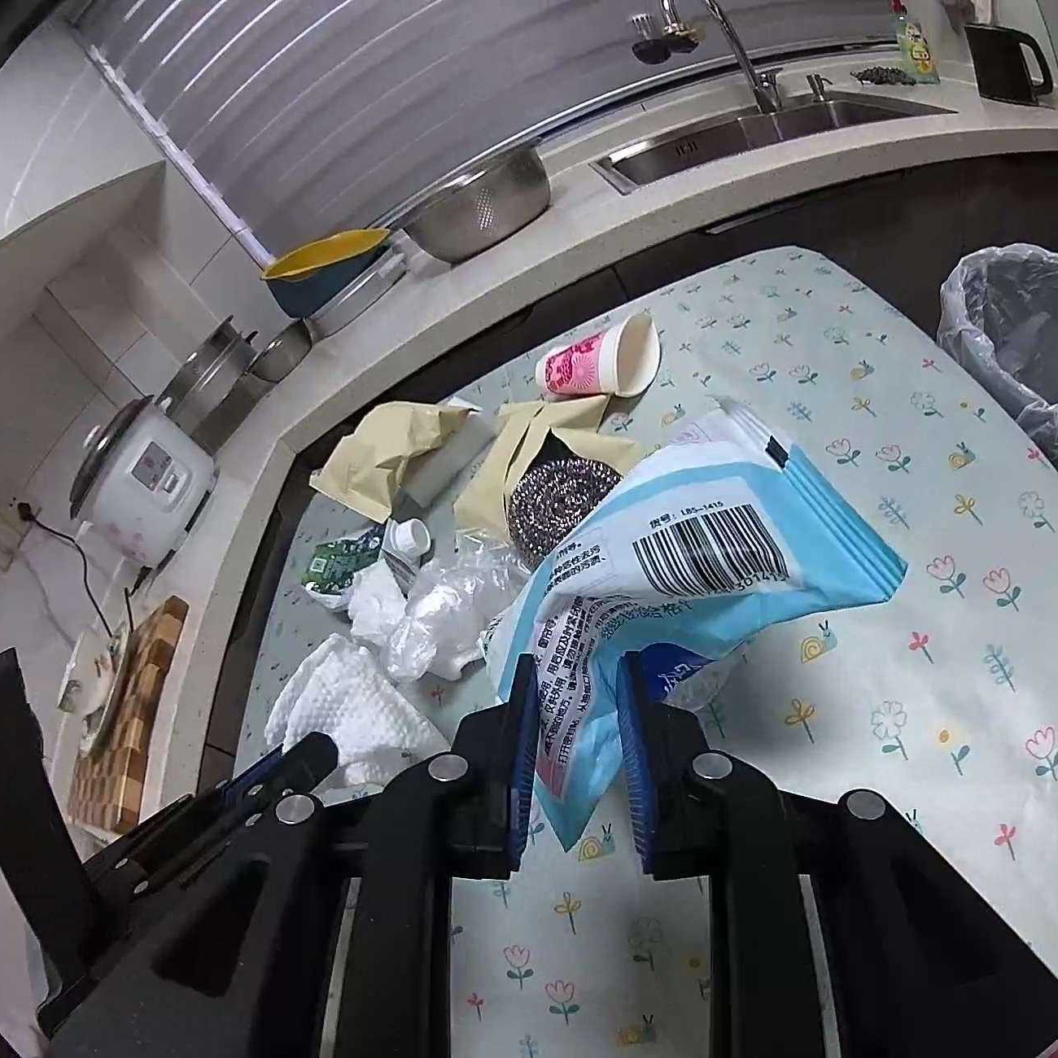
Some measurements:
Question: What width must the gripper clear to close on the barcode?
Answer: Around 0.016m

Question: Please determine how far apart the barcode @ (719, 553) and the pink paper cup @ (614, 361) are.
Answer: Around 0.280m

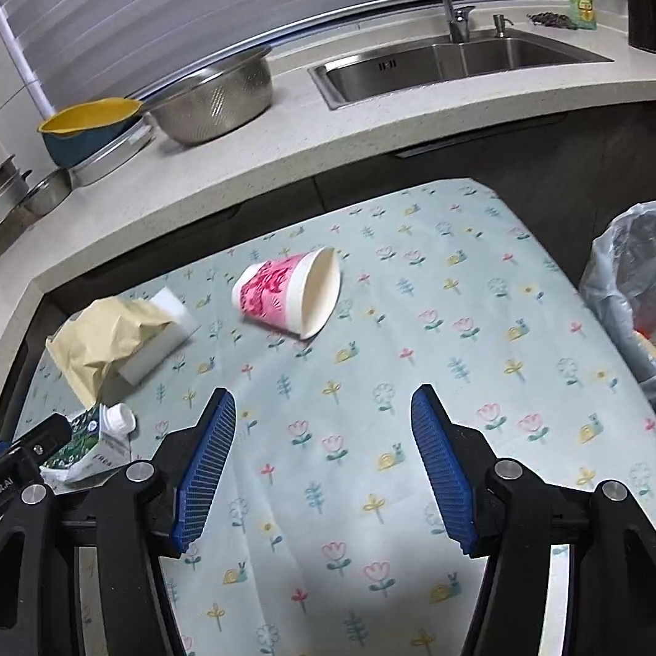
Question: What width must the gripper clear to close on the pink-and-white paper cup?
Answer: Around 0.095m

